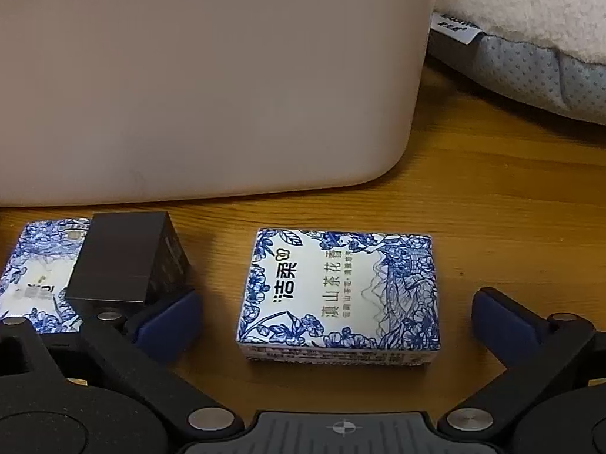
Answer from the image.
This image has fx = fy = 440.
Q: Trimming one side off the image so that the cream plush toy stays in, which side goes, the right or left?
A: left
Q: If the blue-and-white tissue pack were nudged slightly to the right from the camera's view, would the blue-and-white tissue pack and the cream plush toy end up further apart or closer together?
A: closer together
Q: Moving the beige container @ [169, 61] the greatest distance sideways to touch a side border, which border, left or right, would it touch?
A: right
